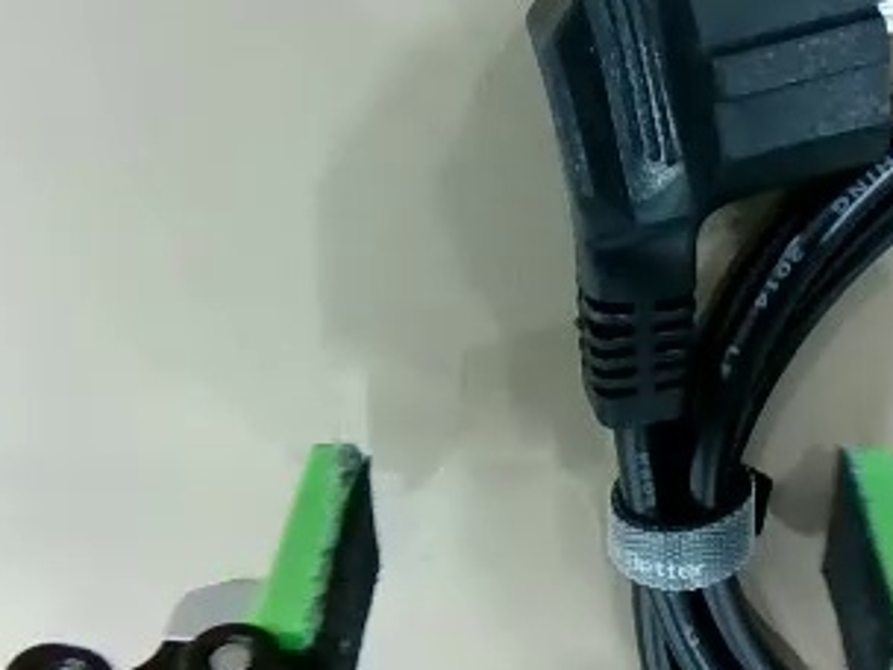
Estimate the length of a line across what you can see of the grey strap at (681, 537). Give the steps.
True size ~ 2.1 cm
Edge pixels: (608, 544), (757, 531)
Size in the image = sqrt((757 - 608)**2 + (544 - 531)**2) = 150 px
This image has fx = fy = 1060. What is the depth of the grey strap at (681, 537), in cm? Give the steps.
Distance = focal length * true size / size in the image = 1060 * 2.1 / 150 = 14.8 cm
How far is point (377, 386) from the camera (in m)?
0.156
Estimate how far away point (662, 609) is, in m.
0.149
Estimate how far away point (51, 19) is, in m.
0.145
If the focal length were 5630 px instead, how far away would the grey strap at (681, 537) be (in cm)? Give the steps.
Distance = focal length * true size / size in the image = 5630 * 2.1 / 150 = 78.8 cm
